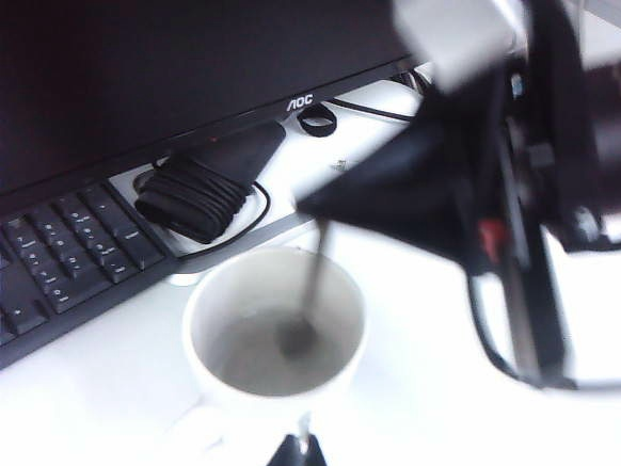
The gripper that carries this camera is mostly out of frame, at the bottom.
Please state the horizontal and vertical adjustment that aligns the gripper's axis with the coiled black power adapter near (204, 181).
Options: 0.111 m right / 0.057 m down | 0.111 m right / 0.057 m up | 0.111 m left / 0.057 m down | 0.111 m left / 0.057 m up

0.111 m left / 0.057 m down

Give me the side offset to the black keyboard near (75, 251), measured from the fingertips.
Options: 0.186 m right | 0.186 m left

0.186 m left

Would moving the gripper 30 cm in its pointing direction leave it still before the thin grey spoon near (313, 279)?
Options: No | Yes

No

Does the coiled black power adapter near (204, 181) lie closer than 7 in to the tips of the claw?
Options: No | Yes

No

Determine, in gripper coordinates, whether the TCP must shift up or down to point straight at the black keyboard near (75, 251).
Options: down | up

down

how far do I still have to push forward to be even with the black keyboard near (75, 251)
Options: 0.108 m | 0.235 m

0.235 m

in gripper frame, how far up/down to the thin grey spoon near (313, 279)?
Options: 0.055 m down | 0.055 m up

0.055 m down

